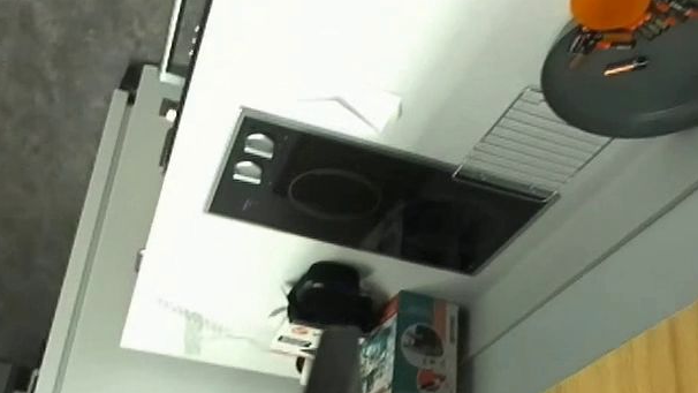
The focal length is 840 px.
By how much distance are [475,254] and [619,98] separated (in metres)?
0.538

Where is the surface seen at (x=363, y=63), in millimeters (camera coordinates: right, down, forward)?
(21, -174, 1126)

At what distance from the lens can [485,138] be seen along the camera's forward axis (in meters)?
1.245

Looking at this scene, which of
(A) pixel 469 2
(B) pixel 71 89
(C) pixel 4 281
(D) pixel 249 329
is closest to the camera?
(A) pixel 469 2

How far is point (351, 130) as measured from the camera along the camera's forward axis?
4.109 ft

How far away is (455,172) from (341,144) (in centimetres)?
18.7

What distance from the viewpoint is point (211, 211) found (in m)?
1.481

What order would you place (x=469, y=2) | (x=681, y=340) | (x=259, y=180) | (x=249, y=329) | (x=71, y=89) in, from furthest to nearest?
(x=71, y=89) > (x=249, y=329) > (x=259, y=180) > (x=469, y=2) > (x=681, y=340)

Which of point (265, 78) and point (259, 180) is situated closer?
point (265, 78)

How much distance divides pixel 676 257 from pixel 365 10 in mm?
499

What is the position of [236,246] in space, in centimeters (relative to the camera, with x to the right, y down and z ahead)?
(-20.6, 9.3, 158.5)

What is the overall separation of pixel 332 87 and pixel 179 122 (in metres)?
0.252

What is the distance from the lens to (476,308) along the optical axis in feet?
5.281

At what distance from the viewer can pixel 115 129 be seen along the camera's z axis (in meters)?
2.286

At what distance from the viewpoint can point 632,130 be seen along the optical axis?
1099 millimetres

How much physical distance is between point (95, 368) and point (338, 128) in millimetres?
1010

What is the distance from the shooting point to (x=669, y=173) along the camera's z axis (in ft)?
3.634

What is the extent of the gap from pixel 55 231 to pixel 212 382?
1.667 meters

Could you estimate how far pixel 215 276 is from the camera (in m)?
1.696

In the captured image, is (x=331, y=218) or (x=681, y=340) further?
(x=331, y=218)

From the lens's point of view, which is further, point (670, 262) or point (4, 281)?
point (4, 281)

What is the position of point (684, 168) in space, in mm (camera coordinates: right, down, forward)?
(439, -37, 1075)

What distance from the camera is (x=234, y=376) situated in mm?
2021
